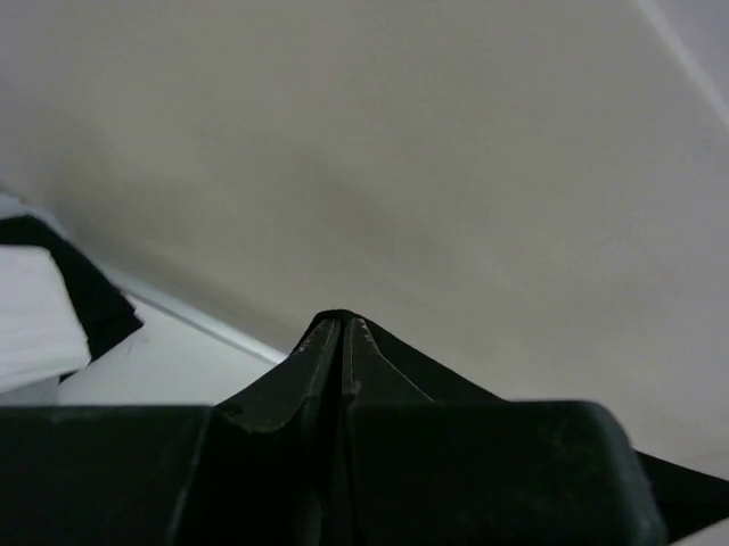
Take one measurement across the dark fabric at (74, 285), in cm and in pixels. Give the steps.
Physical size ≈ 16.5 cm
Endpoints: (20, 217), (119, 342)
Apparent size = √((119 - 20)² + (342 - 217)²) = 159 px
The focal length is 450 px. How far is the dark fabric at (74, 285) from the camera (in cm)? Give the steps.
Distance = focal length · physical size / apparent size = 450 · 16.5 / 159 = 46.7 cm
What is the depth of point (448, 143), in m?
0.390
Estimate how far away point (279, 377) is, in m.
0.093
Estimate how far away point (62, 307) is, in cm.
42.0
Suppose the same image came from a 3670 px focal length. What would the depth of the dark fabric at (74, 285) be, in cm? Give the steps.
Distance = focal length · physical size / apparent size = 3670 · 16.5 / 159 = 380.8 cm
